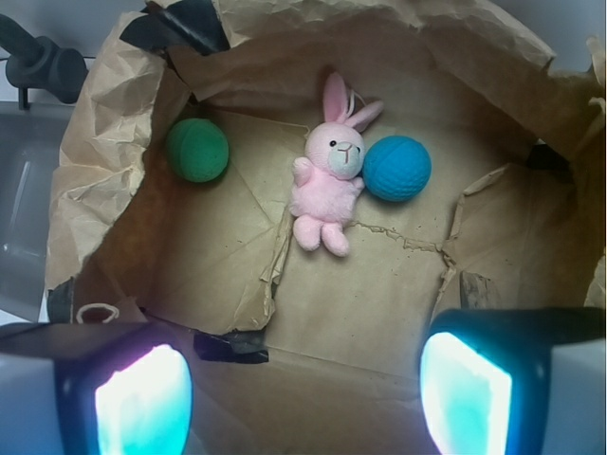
### How wide is the larger teal-blue ball near (396, 168) from the gripper's point of view in centimetres?
4.0 centimeters

### I'm wondering how far the green ball near (196, 144) is from the black faucet near (39, 63). Use centimetres.
16.4 centimeters

### From where this photo was taken, how far away is the green ball near (196, 144) in centimetres?
19.7 centimeters

### distance from camera to the larger teal-blue ball near (396, 168) in centimetres?
18.3 centimeters

